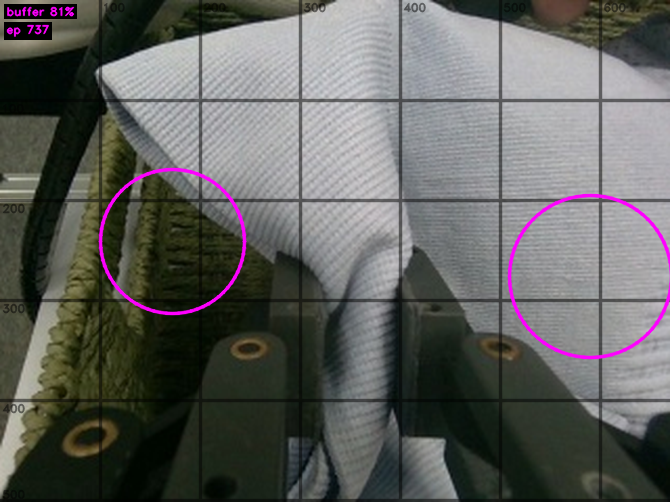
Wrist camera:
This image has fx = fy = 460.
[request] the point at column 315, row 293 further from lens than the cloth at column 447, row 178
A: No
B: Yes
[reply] A: No
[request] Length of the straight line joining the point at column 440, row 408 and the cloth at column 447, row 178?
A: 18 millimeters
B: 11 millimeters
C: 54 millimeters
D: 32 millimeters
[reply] C: 54 millimeters
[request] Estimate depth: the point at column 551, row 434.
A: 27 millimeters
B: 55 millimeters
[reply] B: 55 millimeters
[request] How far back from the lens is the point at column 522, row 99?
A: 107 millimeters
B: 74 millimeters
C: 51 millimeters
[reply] A: 107 millimeters
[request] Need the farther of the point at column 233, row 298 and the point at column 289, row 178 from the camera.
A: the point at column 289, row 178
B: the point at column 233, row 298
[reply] B: the point at column 233, row 298
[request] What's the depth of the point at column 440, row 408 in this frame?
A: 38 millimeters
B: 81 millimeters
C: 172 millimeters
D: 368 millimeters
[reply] B: 81 millimeters
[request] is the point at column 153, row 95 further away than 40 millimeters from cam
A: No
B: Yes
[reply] B: Yes
